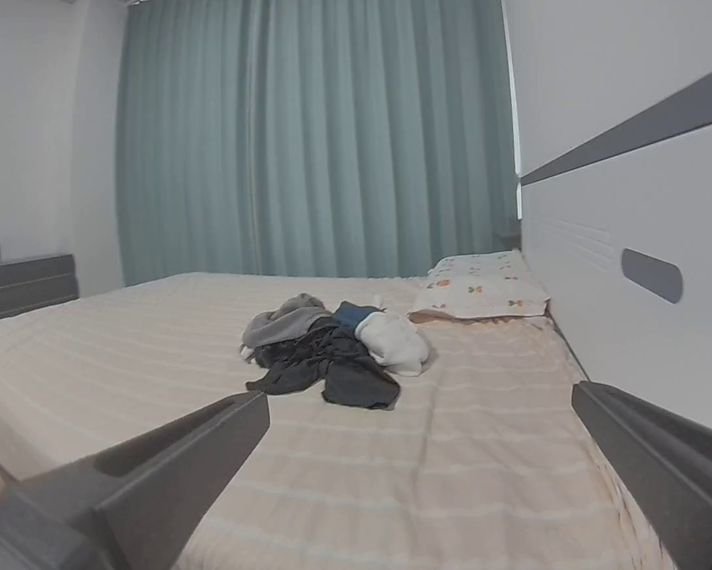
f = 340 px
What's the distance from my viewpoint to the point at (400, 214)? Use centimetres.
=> 194.2
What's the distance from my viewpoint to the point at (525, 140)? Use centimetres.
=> 125.0
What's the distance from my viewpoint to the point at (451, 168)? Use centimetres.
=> 178.3
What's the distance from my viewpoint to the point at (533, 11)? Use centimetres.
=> 71.8
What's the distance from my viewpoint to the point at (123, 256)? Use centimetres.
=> 290.2
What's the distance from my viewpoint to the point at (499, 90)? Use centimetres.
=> 157.3
